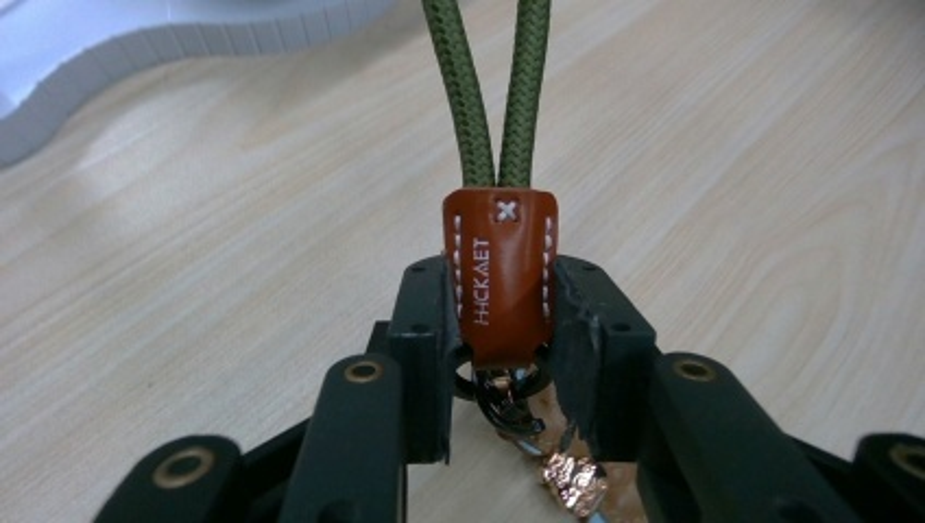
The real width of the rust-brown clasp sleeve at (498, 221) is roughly 2.0 cm.
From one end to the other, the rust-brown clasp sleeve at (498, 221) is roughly 3.5 cm.
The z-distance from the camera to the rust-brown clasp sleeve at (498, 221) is 9.1 cm.
